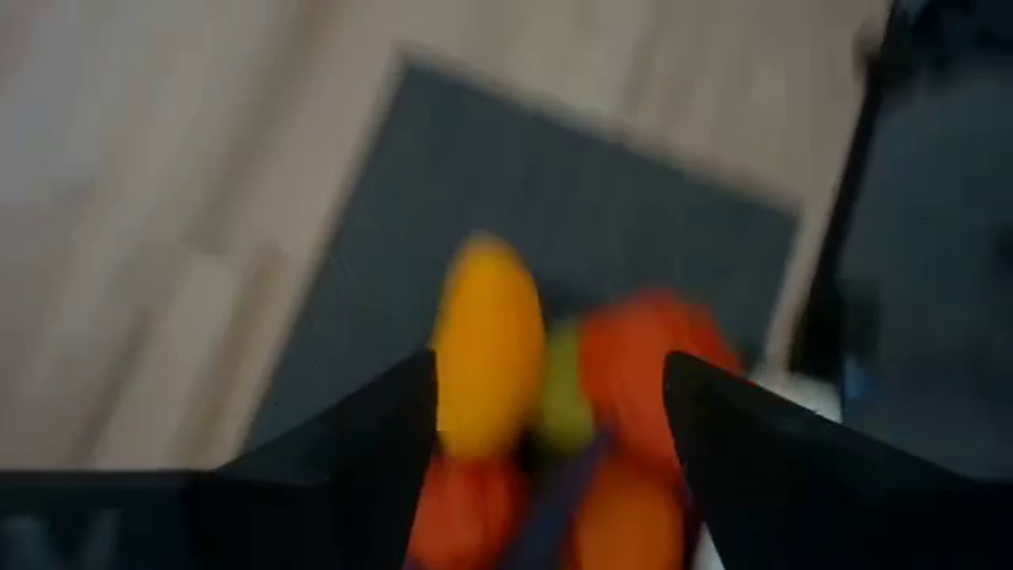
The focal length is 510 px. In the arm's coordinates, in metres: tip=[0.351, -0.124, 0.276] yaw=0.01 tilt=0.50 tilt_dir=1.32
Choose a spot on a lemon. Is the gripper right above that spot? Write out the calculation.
Lemon: at (488, 339)
Spot straight below the gripper: (495, 367)
Offset right in the picture ≈ -0.004 m
Offset up in the picture ≈ 0.013 m
Picture right, in the arm's axes = (cos(yaw), sin(yaw)) = (cos(0.01), sin(0.01)) = (1.000, 0.010)
Picture up, in the arm's axes = (-sin(yaw), cos(yaw)) = (-0.010, 1.000)
Move = offset right × picture right + offset up × picture up = -0.004 × (1.000, 0.010) + 0.013 × (-0.010, 1.000) = (-0.004, 0.013) m
Goal = tip + move = (0.351, -0.124) + (-0.004, 0.013) = (0.347, -0.111) m
Distance to move = √((-0.004)² + 0.013²) = 0.014 m
Lined up (within 0.02 m)? 0.014 < 0.02, so yes
